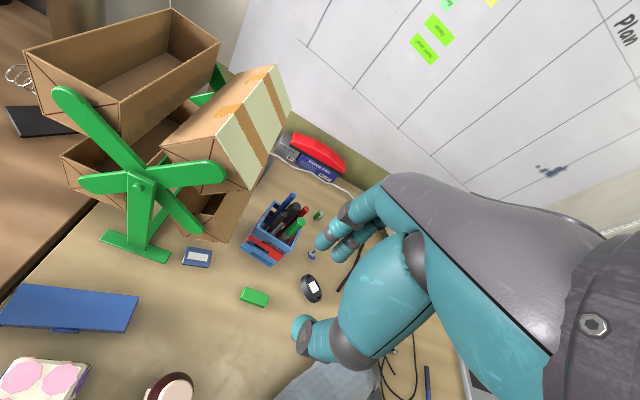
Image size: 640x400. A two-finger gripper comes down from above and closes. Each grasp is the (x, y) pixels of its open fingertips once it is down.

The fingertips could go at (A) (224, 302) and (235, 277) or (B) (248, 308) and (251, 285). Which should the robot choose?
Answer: B

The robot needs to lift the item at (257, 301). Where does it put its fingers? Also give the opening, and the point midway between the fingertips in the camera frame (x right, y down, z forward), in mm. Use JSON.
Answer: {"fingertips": [[249, 311], [257, 286]], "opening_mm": 43, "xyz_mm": [-114, 169, 406]}

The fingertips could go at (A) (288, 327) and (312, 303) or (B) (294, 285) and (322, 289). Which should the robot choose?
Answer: B

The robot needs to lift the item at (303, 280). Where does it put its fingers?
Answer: [[297, 298], [320, 281]]

